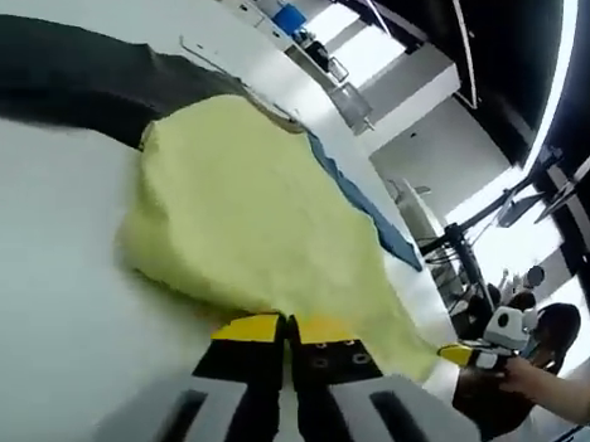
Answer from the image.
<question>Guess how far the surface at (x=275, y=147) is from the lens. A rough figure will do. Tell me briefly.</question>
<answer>Close to 29 cm.</answer>
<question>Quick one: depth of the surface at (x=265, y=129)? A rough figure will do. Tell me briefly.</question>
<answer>Roughly 30 cm.</answer>
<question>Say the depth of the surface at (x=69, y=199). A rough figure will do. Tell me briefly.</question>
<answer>Estimated at 10 cm.</answer>
